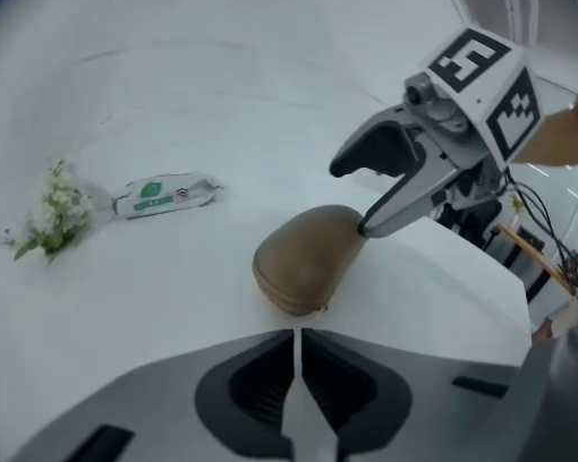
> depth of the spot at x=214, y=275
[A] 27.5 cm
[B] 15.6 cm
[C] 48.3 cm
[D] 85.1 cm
B
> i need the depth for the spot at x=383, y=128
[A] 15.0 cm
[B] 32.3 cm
A
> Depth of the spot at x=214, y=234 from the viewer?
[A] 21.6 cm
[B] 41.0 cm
A
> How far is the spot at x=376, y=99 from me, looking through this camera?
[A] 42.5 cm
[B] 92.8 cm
A
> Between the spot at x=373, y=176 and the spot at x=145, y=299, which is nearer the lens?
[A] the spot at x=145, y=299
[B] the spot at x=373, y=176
A
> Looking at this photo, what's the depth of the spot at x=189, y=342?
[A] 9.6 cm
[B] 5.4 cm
A
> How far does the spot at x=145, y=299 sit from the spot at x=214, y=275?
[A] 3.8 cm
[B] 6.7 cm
B
